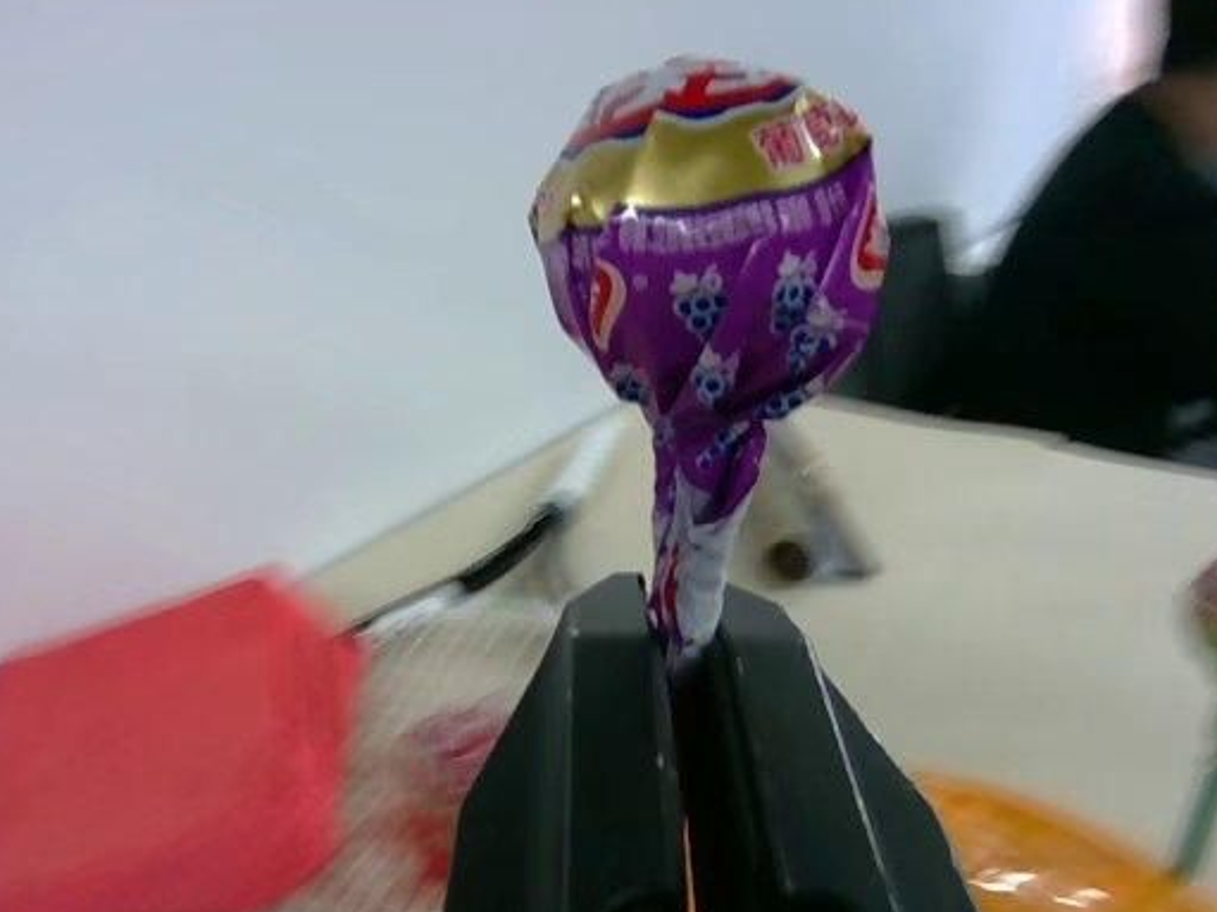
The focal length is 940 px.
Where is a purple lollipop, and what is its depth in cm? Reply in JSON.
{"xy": [708, 236], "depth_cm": 7.0}
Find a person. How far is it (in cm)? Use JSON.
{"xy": [1196, 236], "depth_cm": 90.9}
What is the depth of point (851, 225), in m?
0.072
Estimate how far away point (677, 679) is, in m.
0.079
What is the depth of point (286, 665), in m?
0.504
